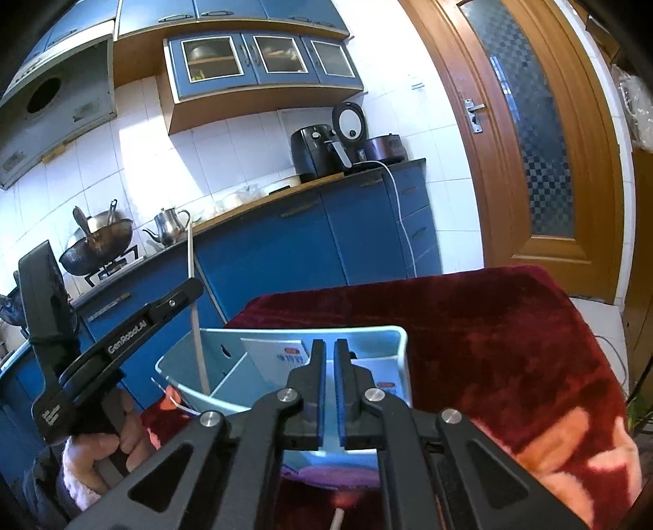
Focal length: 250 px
1. Quick sanity check: pixel (183, 418) more than 0.1 metres out from the camera?
yes
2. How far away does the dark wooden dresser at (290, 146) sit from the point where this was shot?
no dark wooden dresser in view
3. How far away from the viewer does pixel (172, 142) sit?
0.877 metres
4. Is it pixel (470, 138) or the box at (402, 347) that's closer to the camera?
the box at (402, 347)
